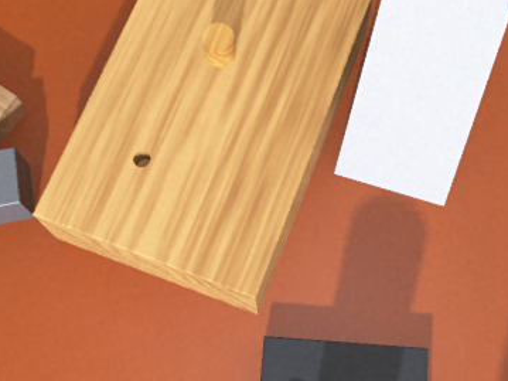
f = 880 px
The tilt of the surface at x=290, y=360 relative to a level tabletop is 0 deg.
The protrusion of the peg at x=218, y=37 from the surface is 1.3 centimeters.
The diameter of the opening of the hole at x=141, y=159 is 0.6 centimeters.
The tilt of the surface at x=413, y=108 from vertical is 43 deg.
